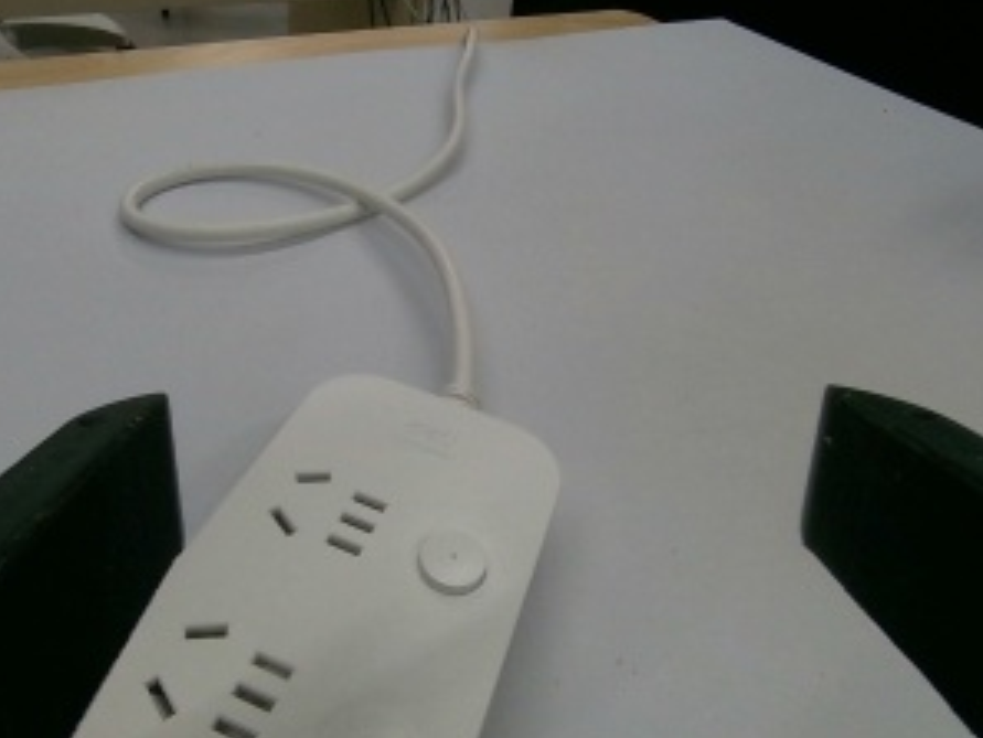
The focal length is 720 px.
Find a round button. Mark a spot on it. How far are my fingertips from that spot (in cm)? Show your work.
Where the fingertips would meet: at (478, 428), depth ≈ 11.4 cm
Round button: at (448, 554), depth ≈ 14.9 cm
Ahead = object depth − fingertip depth = 14.9 − 11.4 = 3.5 cm
Right of the fingertips ≈ -0.3 cm
Down from the fingertips ≈ 2.8 cm
Total distance = √(ahead² + right² + down²) = √(3.5² + (-0.3)² + 2.8²) = 4.5 cm
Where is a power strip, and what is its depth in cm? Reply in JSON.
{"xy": [312, 656], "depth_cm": 13.1}
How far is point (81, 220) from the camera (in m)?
0.28
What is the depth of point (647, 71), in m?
0.50
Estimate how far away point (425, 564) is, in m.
0.15
